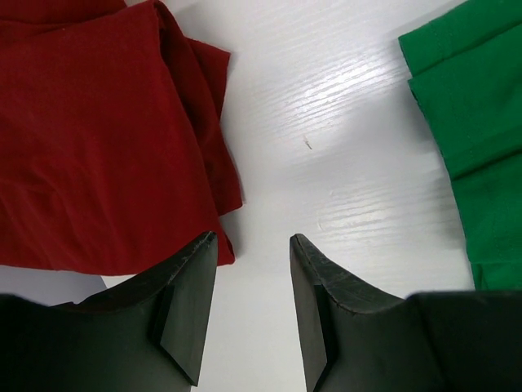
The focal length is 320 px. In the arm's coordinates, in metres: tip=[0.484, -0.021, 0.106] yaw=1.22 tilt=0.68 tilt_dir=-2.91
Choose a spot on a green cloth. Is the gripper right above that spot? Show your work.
Green cloth: at (462, 57)
Going straight down, the gripper lands at: (304, 185)
Gap right in the picture: about 0.082 m
Gap up in the picture: about 0.079 m
Picture right, in the arm's axes = (cos(yaw), sin(yaw)) = (cos(1.22), sin(1.22)) = (0.344, 0.939)
Picture up, in the arm's axes = (-sin(yaw), cos(yaw)) = (-0.939, 0.344)
Move = gap right * picture right + gap up * picture up = 0.082 * (0.344, 0.939) + 0.079 * (-0.939, 0.344) = (-0.046, 0.104) m
Target = tip + move = (0.484, -0.021) + (-0.046, 0.104) = (0.438, 0.083) m
Distance to move = sqrt((-0.046)^2 + 0.104^2) = 0.114 m
Lined up (within 0.02 m)? 0.114 >= 0.02, so no
